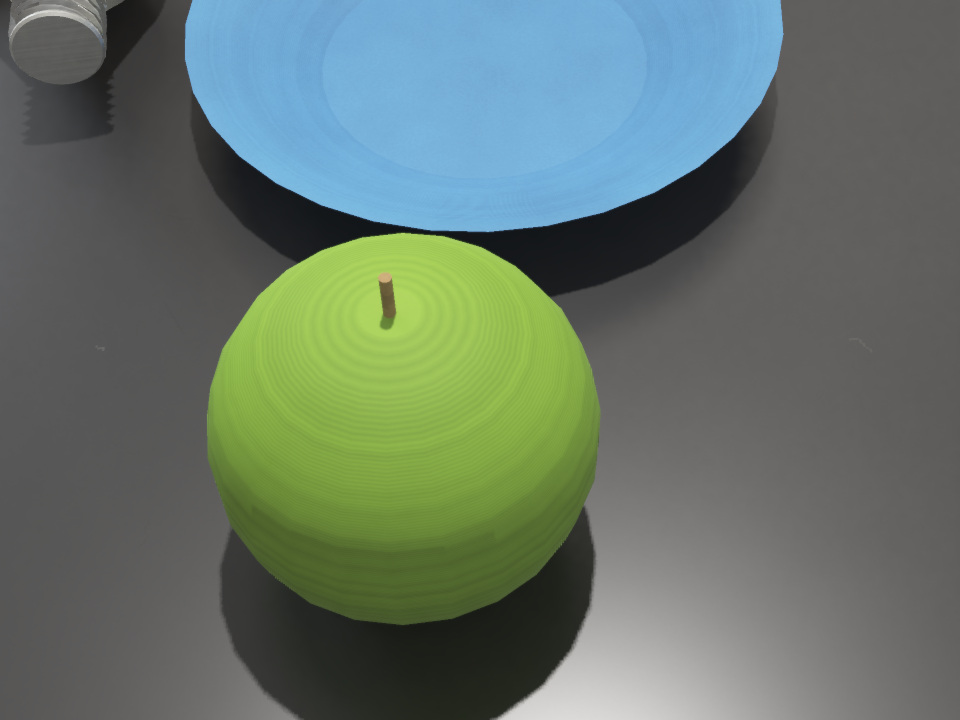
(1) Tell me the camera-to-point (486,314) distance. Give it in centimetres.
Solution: 27.9
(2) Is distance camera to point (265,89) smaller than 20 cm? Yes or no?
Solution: No.
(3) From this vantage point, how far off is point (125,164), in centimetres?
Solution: 40.9
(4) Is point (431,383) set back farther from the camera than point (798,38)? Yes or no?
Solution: No.
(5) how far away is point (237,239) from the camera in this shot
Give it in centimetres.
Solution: 39.0
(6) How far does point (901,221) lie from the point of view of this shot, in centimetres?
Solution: 38.6
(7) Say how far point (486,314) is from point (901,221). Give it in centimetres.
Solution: 15.6
